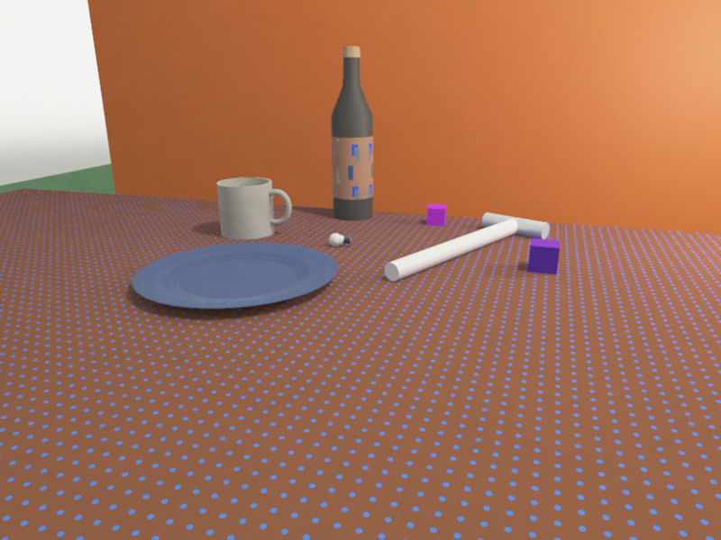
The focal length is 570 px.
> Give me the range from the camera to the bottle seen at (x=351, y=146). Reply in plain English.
Roughly 100.6 cm.
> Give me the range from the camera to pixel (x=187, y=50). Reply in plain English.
Roughly 148.6 cm.
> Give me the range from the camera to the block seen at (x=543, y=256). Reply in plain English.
Roughly 75.7 cm.
